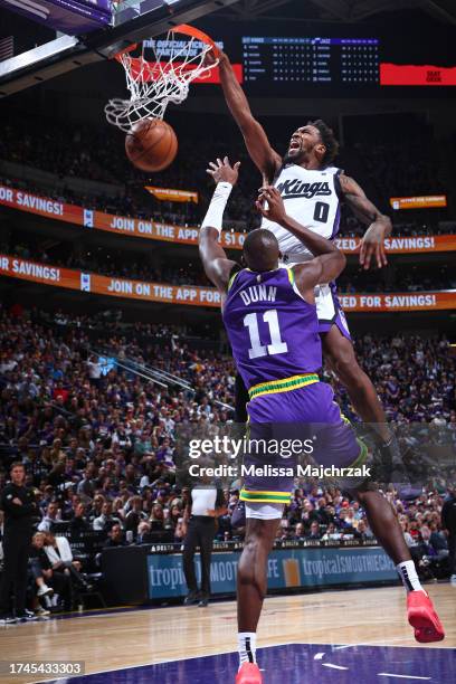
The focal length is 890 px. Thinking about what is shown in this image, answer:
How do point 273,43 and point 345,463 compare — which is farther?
point 273,43

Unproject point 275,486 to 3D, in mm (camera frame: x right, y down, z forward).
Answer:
(248, 755, 4633)

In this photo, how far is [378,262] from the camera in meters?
5.04

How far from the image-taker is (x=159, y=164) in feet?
24.5

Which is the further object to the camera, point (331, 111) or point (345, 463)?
point (331, 111)

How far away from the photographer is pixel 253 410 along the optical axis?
475 centimetres

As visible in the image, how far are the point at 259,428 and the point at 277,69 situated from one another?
28719 mm

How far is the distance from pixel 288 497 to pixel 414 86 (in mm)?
31972

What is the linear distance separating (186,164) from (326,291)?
3248 cm

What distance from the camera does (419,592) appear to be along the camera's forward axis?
14.9 ft

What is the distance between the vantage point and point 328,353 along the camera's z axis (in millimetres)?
5449

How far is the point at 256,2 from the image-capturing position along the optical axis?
33.3 meters

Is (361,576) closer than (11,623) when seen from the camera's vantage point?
No

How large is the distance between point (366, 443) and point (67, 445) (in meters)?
13.9

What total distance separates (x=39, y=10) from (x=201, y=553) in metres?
7.78

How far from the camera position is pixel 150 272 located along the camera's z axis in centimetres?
3397

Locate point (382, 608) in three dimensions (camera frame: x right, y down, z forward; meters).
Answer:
(2.02, 3.48, 11.58)

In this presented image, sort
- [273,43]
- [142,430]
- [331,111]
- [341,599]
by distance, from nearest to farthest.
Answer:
[341,599] → [142,430] → [273,43] → [331,111]

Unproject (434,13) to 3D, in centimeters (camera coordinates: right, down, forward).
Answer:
(825, -1312, 3550)

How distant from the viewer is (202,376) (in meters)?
27.8

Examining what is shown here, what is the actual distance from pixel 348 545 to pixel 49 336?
1212 centimetres

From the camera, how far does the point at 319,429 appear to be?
15.4ft

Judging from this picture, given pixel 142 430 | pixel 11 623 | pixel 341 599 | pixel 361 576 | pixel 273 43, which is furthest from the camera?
pixel 273 43
